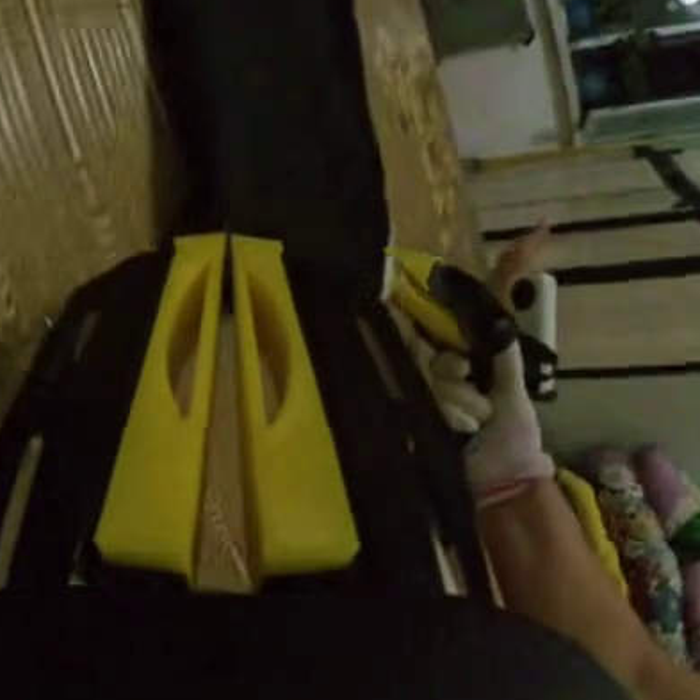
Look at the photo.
> For pixel <134, 193> and pixel <143, 608>, how much farther from the camera is the first in mm? Reply in plain English.
That's about 151 millimetres.
> dist pixel <145, 236> to pixel <588, 61> in mm? Reply in plain English.
About 3657 millimetres, straight-line.
> I'm trying to figure out if pixel <56, 4> or pixel <588, 61> is closer to the camera. Which? Reply in plain English.
Pixel <56, 4> is in front.
> distance camera pixel <544, 63>
Measure in mm. Reply in plain English.
Close to 2878 millimetres.
> For this image, is pixel <145, 236> less than 300 millimetres away from the camera?
yes
